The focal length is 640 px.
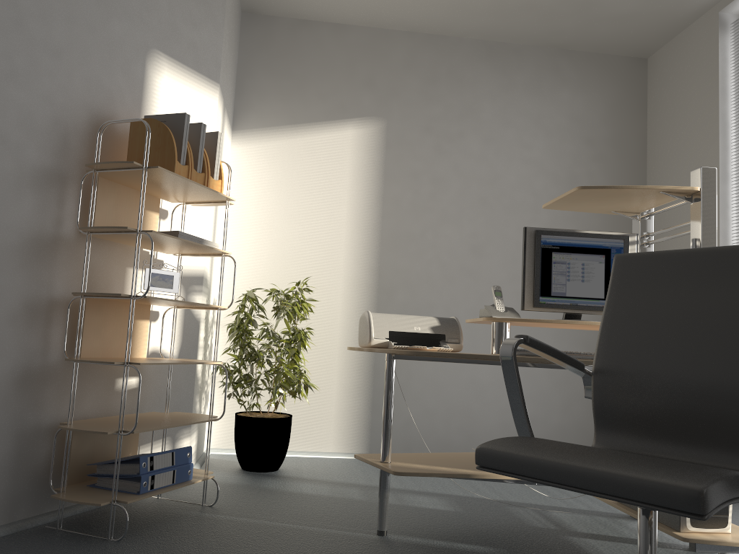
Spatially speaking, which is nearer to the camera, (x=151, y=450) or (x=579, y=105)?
(x=151, y=450)

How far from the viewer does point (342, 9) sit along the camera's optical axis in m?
4.33

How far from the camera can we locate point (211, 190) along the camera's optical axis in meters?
2.76

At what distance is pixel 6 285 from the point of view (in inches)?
90.6

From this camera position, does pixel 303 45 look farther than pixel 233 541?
Yes

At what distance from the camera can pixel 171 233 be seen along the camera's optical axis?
265cm

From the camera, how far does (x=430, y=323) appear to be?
2802 millimetres

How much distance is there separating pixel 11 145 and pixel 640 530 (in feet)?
7.66

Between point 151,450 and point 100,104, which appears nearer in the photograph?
point 100,104

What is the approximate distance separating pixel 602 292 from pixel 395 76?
2411 millimetres

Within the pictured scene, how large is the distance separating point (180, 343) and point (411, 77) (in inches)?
98.9

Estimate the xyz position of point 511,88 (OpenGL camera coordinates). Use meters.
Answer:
(1.03, 1.37, -4.63)

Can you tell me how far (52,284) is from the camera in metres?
2.49

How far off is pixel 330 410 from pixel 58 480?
6.45ft

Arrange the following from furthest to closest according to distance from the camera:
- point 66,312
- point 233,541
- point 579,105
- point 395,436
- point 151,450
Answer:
1. point 579,105
2. point 395,436
3. point 151,450
4. point 66,312
5. point 233,541

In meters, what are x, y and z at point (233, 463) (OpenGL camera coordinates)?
(-0.81, -1.11, -3.81)

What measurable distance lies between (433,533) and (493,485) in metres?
1.11

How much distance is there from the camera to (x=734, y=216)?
3.87 meters

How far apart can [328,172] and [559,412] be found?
7.55 feet

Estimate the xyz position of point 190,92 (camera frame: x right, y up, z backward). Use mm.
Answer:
(-926, 952, -3305)

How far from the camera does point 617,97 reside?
15.5 ft

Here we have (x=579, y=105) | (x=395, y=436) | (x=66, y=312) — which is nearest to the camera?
(x=66, y=312)

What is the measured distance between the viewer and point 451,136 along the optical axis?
4.54 meters
